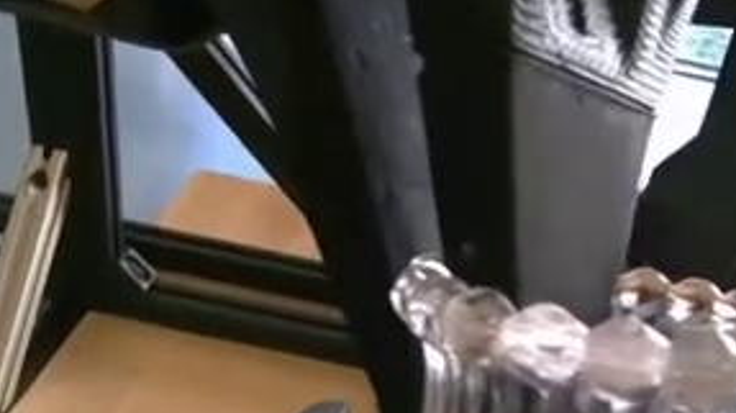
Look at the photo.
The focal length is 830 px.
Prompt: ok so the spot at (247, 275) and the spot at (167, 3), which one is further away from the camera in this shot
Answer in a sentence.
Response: The spot at (247, 275) is more distant.

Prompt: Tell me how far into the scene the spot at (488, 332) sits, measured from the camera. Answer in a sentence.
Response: That's 66 millimetres.

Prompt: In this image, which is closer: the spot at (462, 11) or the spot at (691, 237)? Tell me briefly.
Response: Should be the spot at (462, 11).

